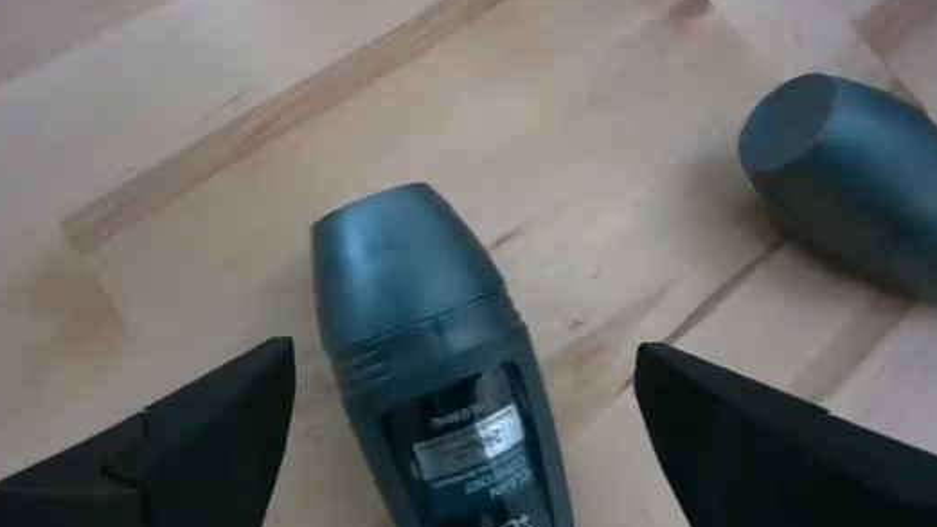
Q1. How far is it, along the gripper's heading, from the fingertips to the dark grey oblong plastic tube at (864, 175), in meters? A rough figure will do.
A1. 0.06m along the approach axis.

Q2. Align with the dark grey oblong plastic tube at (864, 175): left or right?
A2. Looks like right.

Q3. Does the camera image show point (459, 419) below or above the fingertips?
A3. In the camera image, point (459, 419) is below the fingertips.

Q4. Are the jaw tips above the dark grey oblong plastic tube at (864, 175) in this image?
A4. No.

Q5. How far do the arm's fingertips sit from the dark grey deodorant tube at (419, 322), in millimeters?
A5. 14mm.

